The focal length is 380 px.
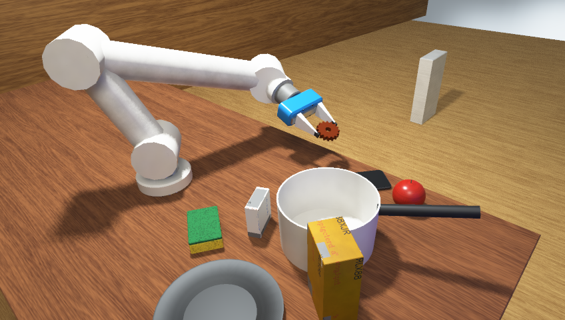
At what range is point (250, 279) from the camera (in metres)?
0.70

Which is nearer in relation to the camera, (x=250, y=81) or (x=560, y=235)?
(x=250, y=81)

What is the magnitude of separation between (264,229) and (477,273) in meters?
0.42

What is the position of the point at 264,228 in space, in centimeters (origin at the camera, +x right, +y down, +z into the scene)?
(-4.0, 14.8, 82.1)

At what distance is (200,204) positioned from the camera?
0.91m

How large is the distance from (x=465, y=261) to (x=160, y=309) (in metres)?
0.57

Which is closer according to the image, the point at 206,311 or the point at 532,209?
the point at 206,311

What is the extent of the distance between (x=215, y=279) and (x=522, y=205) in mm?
1717

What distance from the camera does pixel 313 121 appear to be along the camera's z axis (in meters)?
2.67

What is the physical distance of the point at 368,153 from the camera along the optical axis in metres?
2.29

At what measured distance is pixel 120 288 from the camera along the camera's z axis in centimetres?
71.3

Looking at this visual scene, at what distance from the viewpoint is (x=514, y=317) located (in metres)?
1.35

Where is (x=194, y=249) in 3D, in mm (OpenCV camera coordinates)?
(-180, 183, 771)

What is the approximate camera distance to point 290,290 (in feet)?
2.27

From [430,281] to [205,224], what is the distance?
1.501ft

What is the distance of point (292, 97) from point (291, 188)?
0.30 m

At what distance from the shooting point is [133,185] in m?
0.99

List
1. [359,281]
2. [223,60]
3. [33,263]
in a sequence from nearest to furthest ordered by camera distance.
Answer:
[359,281]
[33,263]
[223,60]

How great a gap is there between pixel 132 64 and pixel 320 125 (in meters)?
0.47

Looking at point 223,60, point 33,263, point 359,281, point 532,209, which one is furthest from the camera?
point 532,209

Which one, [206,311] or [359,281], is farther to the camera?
[206,311]

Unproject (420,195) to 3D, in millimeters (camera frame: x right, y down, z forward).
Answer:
(300, 78, 823)

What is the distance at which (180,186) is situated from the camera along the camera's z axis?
952mm
